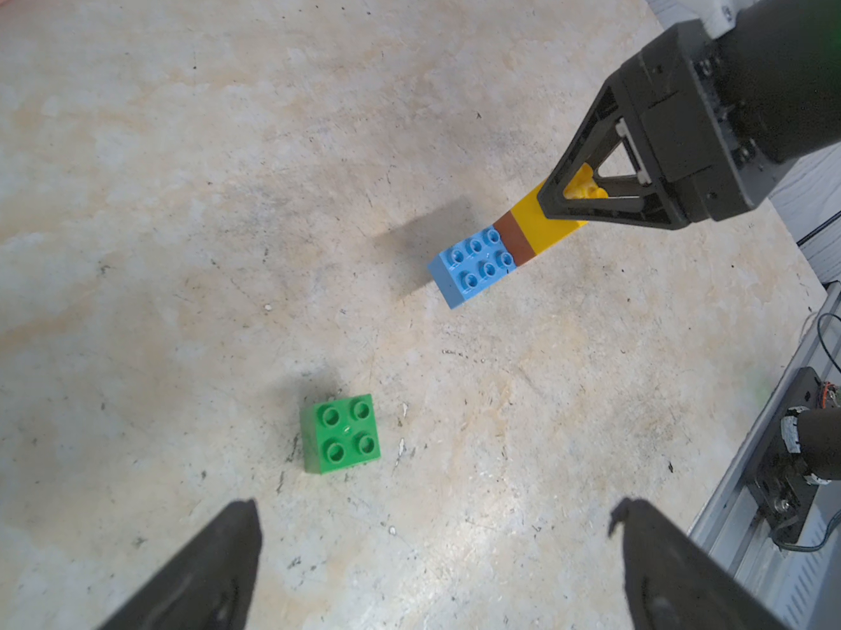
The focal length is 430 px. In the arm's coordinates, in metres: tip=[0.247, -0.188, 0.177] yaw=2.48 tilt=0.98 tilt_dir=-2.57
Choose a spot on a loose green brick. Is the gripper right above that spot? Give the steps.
Loose green brick: pixel (340, 433)
Going straight down, the gripper lands at: (292, 492)
Offset right in the image ~ 0.014 m
Offset up in the image ~ 0.025 m
Image right, in the arm's axes = (cos(yaw), sin(yaw)) = (cos(2.48), sin(2.48)) = (-0.789, 0.614)
Image up, in the arm's axes = (-sin(yaw), cos(yaw)) = (-0.614, -0.789)
Move = offset right * image right + offset up * image up = 0.014 * (-0.789, 0.614) + 0.025 * (-0.614, -0.789) = (-0.026, -0.011) m
Target = tip + move = (0.247, -0.188) + (-0.026, -0.011) = (0.221, -0.199) m
Length of the move = sqrt((-0.026)**2 + (-0.011)**2) = 0.028 m
Lined up (within 0.02 m)? 0.028 >= 0.02, so no
